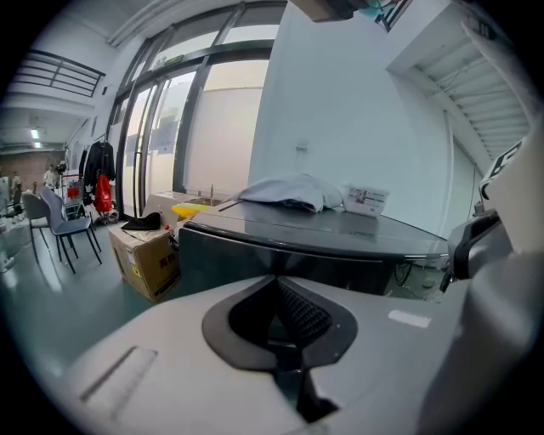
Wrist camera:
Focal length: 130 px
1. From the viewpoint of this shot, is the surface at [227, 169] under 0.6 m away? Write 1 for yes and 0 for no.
0
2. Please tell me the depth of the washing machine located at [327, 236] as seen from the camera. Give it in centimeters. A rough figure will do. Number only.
13
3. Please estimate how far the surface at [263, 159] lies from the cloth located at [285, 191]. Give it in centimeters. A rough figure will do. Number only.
69
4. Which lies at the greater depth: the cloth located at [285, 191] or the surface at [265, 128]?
surface at [265, 128]
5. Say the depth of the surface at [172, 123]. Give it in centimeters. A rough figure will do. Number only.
109
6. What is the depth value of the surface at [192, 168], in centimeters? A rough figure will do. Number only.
123
